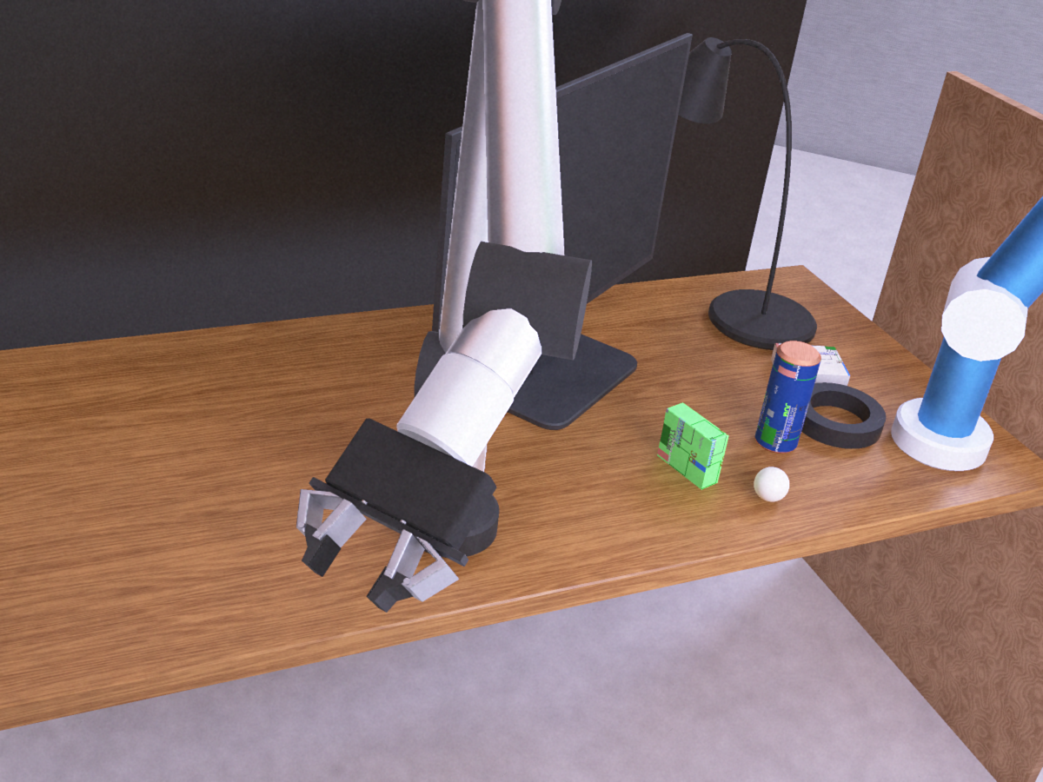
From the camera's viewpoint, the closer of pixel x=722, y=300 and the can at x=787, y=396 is the can at x=787, y=396.
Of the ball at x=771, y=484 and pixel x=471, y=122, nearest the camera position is pixel x=471, y=122.
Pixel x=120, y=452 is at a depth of 132 cm.
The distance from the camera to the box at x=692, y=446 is 137 cm.
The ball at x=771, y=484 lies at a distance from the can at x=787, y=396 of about 12 cm.
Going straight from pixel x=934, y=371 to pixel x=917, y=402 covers 8 cm.
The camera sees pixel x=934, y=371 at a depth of 145 cm.
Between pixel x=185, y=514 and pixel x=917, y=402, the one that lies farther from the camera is pixel x=917, y=402.
